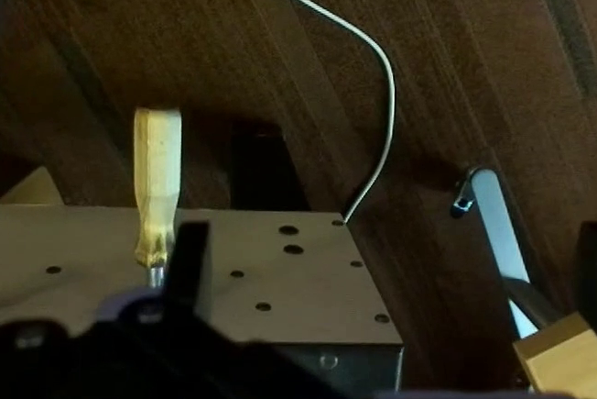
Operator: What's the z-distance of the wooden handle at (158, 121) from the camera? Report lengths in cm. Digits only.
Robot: 48.9
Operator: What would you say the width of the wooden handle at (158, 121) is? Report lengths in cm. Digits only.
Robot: 3.4
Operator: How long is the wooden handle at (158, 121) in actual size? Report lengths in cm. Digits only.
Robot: 12.0
